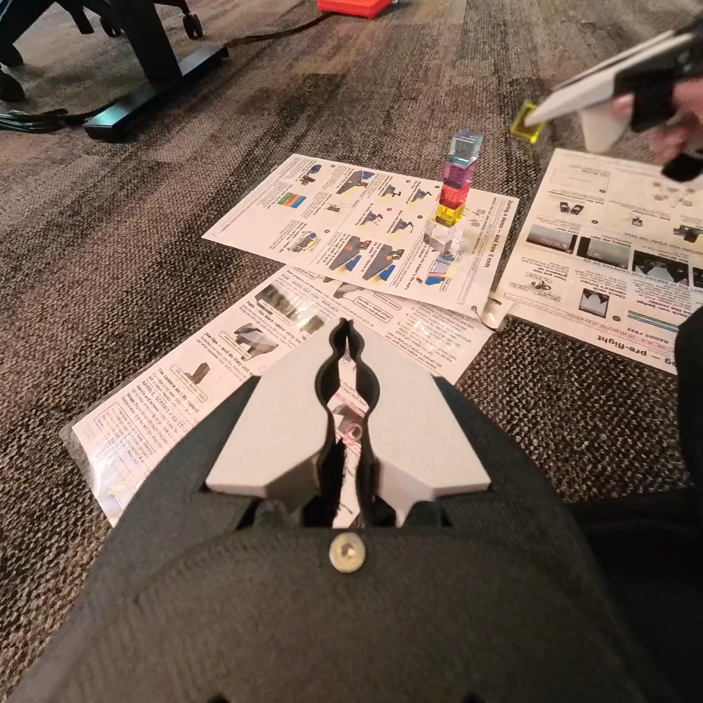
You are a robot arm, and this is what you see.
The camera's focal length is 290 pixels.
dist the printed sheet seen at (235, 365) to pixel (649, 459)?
418 mm
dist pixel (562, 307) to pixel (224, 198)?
555 mm
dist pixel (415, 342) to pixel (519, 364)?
113 mm
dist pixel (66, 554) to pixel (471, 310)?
455 mm
